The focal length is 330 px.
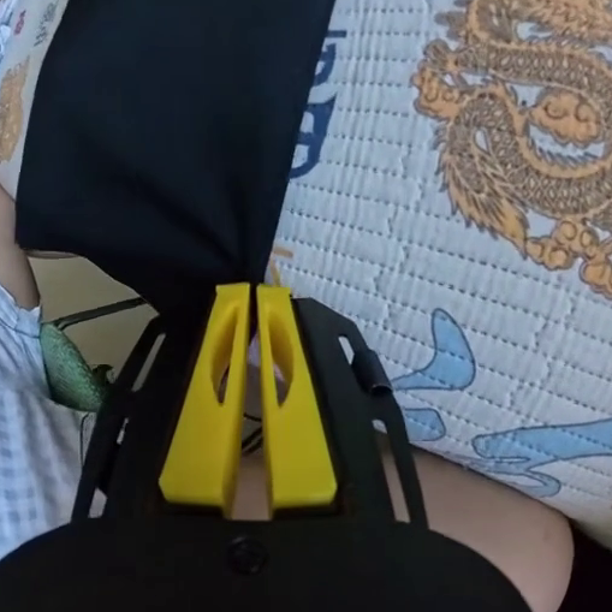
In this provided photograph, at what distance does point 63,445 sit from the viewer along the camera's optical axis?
20.0 centimetres

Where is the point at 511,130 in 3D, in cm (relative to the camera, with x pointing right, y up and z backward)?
(7.5, 6.0, -9.9)

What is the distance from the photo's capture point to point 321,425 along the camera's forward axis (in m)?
0.073

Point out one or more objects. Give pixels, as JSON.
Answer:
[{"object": "black t-shirt", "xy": [192, 46]}]

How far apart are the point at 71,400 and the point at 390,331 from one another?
0.327m

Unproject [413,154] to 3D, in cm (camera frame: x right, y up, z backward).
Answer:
(4.2, 5.6, -11.8)

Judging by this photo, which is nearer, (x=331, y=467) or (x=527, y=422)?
(x=331, y=467)

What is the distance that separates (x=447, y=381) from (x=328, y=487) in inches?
3.22

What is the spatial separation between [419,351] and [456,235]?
46mm

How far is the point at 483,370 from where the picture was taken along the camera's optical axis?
0.118 metres

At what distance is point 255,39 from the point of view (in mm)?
122

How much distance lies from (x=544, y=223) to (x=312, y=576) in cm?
12.1

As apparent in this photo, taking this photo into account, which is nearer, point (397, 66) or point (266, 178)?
point (397, 66)

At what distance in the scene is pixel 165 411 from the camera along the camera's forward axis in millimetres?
70

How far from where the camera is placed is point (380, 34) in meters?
0.112

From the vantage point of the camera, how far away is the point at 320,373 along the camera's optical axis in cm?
8.5

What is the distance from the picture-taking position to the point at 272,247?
0.505 ft

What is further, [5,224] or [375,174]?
[5,224]
